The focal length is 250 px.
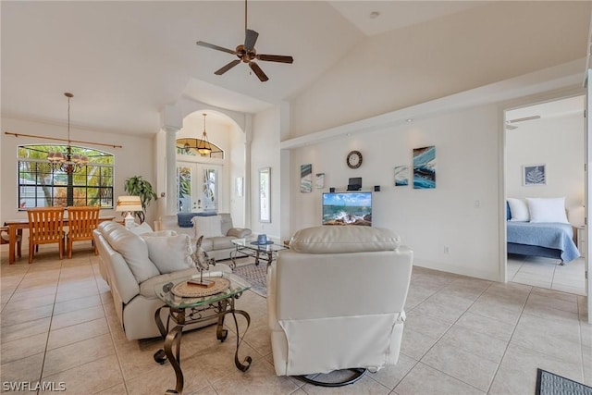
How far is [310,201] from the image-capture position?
20.6 feet

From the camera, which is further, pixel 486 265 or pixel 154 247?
pixel 486 265

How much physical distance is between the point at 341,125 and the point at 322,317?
4662mm

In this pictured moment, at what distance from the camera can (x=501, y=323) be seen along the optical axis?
238 centimetres

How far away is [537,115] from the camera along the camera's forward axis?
5.05 m

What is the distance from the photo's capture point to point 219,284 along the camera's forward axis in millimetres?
1852

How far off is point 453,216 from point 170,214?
19.0 feet

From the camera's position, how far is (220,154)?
8664mm

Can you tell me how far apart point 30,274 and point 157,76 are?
13.1 ft

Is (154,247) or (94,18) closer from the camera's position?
(154,247)

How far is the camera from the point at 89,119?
617cm

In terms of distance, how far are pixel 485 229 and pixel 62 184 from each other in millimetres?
9431

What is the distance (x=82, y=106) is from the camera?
18.0 feet

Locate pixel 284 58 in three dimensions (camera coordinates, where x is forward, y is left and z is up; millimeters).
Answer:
(3174, 149, 1792)

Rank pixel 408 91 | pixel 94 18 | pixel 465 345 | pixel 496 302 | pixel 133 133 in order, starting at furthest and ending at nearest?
pixel 133 133 → pixel 408 91 → pixel 94 18 → pixel 496 302 → pixel 465 345

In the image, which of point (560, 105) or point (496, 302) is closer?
point (496, 302)

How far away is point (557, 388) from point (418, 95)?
4.12 meters

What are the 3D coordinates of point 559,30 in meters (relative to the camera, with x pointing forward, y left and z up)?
(3.09, -3.31, 2.11)

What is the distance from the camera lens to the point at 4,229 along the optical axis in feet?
15.0

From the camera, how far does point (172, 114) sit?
574 cm

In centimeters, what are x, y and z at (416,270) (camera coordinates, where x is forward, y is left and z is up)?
(413, -203, -123)

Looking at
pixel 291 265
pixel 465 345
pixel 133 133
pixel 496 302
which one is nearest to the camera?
pixel 291 265

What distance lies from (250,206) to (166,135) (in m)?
2.97
